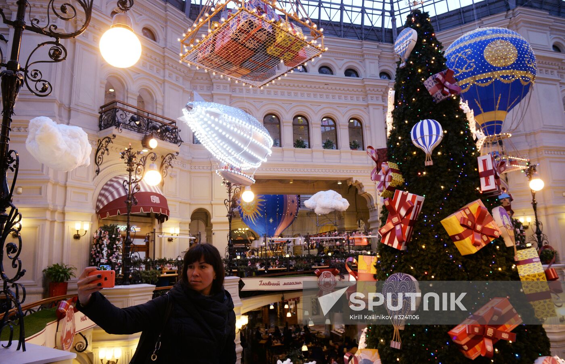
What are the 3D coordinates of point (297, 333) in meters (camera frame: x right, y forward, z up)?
(0.69, 17.06, -7.08)

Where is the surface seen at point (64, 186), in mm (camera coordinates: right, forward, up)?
(-6581, 11055, -122)

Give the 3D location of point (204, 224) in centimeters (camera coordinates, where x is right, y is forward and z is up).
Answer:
(-377, 1766, -203)

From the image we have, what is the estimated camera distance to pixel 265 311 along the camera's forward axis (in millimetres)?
23594

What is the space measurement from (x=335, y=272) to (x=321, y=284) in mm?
1909

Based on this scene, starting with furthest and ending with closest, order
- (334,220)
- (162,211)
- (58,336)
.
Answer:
(334,220), (162,211), (58,336)

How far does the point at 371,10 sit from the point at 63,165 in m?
20.5

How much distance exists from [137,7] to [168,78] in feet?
9.51

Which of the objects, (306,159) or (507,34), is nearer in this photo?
(507,34)

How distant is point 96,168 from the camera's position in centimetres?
1205

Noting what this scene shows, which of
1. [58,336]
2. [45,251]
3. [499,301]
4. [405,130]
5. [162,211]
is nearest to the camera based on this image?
[499,301]

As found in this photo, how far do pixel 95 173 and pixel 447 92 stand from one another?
1113cm

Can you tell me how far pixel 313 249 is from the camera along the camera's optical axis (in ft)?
59.3

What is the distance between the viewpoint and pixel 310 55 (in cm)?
669

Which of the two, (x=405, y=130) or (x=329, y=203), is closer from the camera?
(x=405, y=130)

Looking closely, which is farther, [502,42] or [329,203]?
[329,203]

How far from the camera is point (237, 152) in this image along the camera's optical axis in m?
7.48

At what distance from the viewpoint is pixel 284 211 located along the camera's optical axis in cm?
1728

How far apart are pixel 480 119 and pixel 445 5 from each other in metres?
12.7

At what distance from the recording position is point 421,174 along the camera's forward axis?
4586 mm

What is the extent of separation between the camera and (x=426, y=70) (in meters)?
4.84

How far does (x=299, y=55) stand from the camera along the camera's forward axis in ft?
21.4

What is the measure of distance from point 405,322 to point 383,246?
0.97 metres
